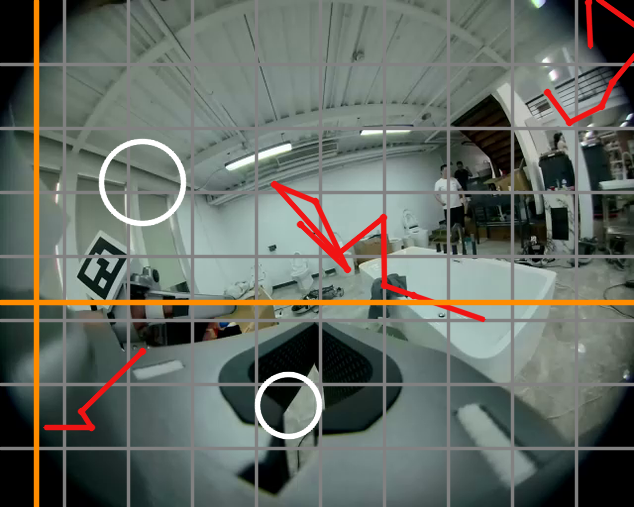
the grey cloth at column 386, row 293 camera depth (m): 0.8
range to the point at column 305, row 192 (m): 3.5
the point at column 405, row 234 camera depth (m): 3.5
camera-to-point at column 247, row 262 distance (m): 3.5
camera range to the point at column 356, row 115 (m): 1.8
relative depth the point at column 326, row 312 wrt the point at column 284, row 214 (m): -1.6
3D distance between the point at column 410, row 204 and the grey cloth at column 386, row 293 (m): 3.7
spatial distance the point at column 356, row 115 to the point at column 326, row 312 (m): 3.0
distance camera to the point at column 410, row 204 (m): 3.5
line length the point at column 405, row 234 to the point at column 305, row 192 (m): 2.7
